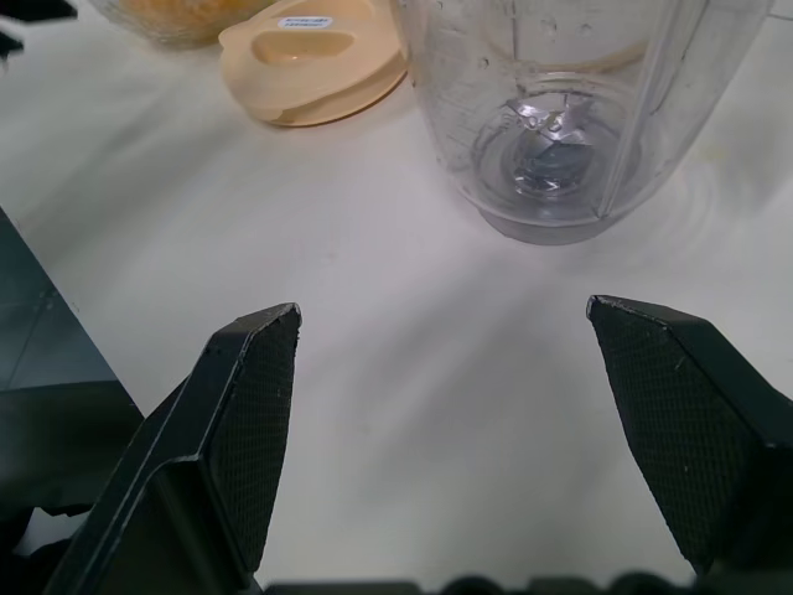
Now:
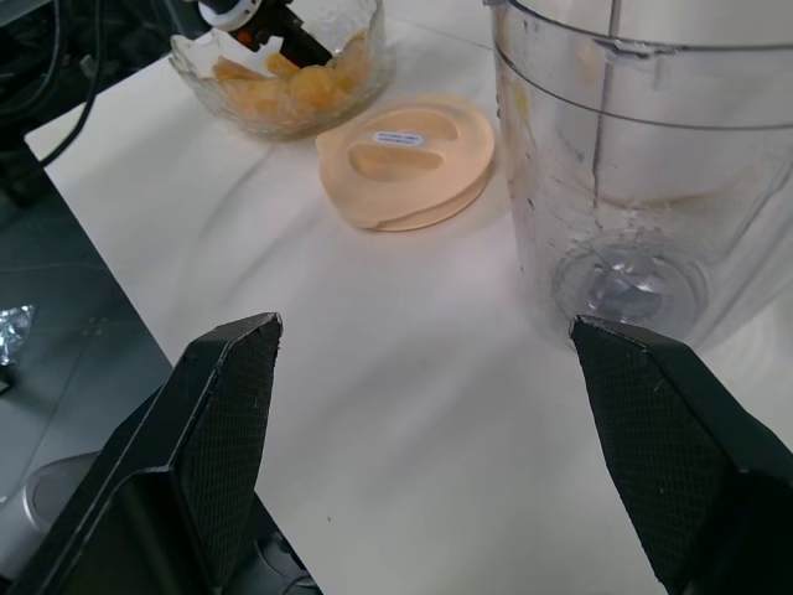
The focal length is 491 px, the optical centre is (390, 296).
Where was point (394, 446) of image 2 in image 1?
hidden
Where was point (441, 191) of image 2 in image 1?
[354, 72]
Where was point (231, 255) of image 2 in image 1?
[127, 166]
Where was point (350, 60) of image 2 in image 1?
out of view
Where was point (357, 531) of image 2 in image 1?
hidden
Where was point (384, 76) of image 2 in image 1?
out of view
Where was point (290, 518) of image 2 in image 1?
hidden
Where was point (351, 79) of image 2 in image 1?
out of view
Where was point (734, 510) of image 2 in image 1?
on the gripper
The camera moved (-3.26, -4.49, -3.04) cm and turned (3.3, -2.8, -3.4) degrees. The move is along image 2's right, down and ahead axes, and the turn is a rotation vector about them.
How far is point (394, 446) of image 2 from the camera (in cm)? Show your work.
In image 1: hidden, so can't triangulate
Estimated depth: about 24.0 cm
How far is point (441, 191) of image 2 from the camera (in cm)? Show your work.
In image 1: (354, 72)
Lens distortion: small
Corrected for the turn = (354, 72) rotated by (-3.3, 2.8, 3.4) degrees = (391, 105)
Parallax in y = 105 - 191 = -86 px
Pixels from centre = 105 - 296 = -191 px
Depth = (focal length * move down - pixels from centre * move ahead) / parallax = (491 * (-4.49) - (-191) * (-3.04)) / (-86) = (-2204.59 - 580.64) / (-86) = -2785.23 / (-86) = 32.4 cm
